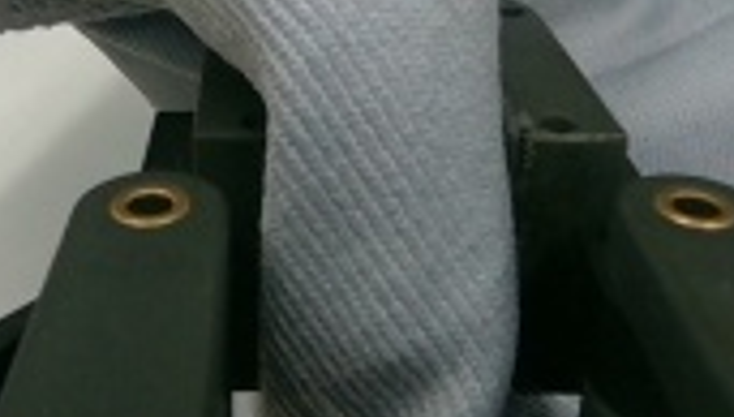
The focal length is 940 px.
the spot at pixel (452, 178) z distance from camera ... 7.8 centimetres
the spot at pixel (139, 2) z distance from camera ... 9.4 centimetres
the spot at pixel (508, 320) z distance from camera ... 8.1 centimetres
